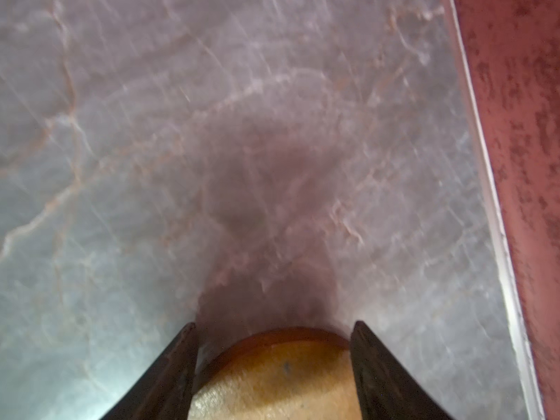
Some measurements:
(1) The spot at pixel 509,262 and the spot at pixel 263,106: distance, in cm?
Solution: 22 cm.
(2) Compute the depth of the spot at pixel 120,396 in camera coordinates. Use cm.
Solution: 9 cm.
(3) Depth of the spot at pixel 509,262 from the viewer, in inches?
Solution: 8 in.
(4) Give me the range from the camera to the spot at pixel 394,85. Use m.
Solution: 0.11 m.
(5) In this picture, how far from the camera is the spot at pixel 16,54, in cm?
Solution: 8 cm.
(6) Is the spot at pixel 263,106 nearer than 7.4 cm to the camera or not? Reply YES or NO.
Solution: NO.
